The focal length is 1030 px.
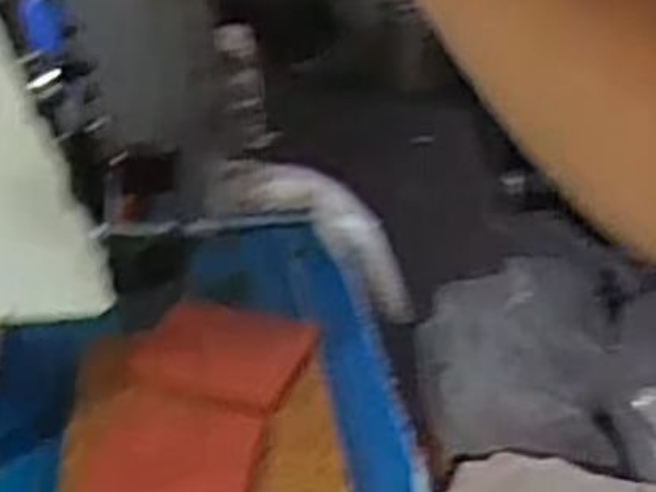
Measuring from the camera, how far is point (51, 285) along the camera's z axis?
46.5 centimetres

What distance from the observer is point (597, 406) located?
2196 millimetres

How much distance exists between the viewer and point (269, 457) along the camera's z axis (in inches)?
20.29

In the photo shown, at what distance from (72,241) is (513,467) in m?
1.056

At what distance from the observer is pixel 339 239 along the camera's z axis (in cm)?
156.8

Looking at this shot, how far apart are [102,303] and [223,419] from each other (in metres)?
0.098

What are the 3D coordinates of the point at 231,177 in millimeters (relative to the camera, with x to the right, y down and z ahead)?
(-141, -99, 1505)

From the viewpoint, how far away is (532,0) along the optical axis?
351 millimetres

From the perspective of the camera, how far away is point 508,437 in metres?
2.187

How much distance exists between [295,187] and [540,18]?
3.906 feet

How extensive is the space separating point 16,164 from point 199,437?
178 mm

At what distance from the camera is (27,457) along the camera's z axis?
1.706 feet

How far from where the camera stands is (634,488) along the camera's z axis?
1383mm

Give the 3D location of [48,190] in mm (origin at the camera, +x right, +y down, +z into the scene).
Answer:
(-120, -24, 434)

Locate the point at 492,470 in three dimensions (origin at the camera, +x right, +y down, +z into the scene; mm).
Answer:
(205, 290, 1395)

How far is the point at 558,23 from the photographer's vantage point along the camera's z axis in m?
0.364
